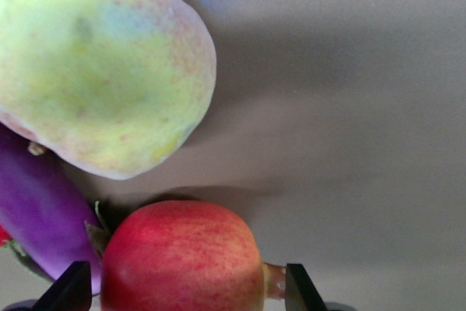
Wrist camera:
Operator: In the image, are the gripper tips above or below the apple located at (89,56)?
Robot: Below
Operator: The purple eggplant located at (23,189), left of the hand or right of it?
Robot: Left
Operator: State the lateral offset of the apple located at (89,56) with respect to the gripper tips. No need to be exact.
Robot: Left: 2 cm
